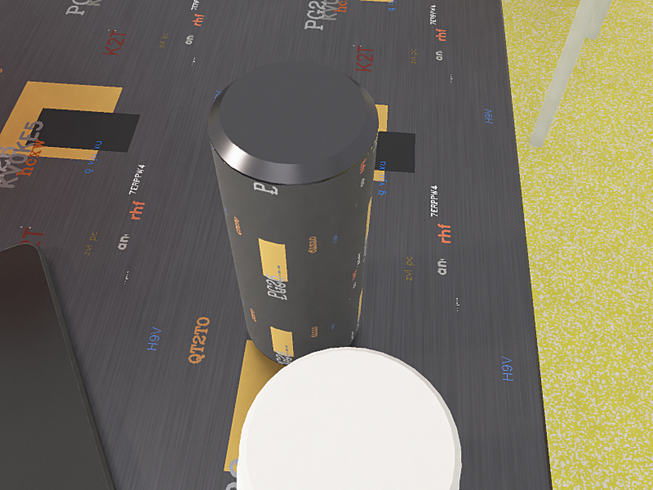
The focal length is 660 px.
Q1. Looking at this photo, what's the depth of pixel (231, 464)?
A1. 27.2 cm.

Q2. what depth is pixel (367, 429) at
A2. 16.9 cm.

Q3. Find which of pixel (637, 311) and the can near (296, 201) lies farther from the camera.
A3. Pixel (637, 311).

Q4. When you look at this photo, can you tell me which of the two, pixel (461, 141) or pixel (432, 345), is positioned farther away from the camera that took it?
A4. Pixel (461, 141).

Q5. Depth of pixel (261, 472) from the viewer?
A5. 16.2 cm.

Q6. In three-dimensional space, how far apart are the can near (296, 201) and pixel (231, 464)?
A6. 13.2 cm.

